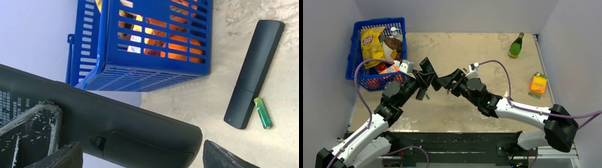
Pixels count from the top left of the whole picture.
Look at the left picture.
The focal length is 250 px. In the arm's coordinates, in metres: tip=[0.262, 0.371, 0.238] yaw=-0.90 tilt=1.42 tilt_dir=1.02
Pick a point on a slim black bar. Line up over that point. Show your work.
Slim black bar: pixel (252, 73)
Where the gripper would land: (157, 148)
Gap right in the image ≈ -0.075 m, after correcting for the viewing angle (in raw pixels, the point is right of the landing spot)
Gap up in the image ≈ 0.131 m
Image right, in the arm's axes = (cos(yaw), sin(yaw)) = (cos(-0.90), sin(-0.90)) = (0.622, -0.783)
Image up, in the arm's axes = (-sin(yaw), cos(yaw)) = (0.783, 0.622)
Move = gap right × image right + gap up × image up = -0.075 × (0.622, -0.783) + 0.131 × (0.783, 0.622) = (0.056, 0.140) m
Goal = tip + move = (0.262, 0.371) + (0.056, 0.140) = (0.318, 0.511) m
Length of the move = √(0.056² + 0.140²) = 0.151 m
Already lined up (within 0.02 m)? 0.151 ≥ 0.02, so no
